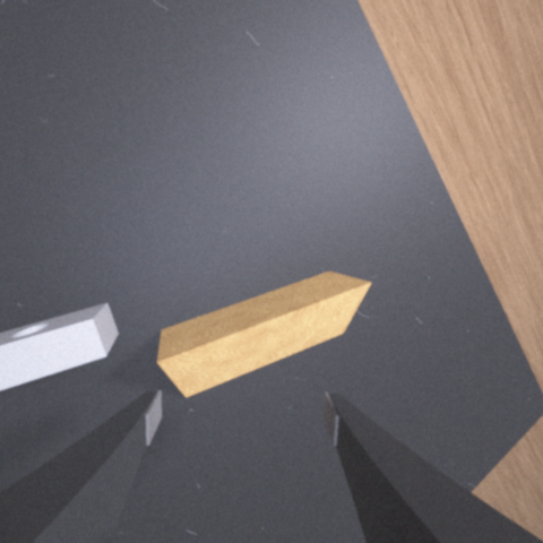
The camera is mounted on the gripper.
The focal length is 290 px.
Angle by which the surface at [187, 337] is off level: 90°
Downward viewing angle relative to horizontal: 70°
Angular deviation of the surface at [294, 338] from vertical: 47°
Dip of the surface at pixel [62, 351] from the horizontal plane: 0°
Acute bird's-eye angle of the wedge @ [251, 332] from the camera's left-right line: 15°
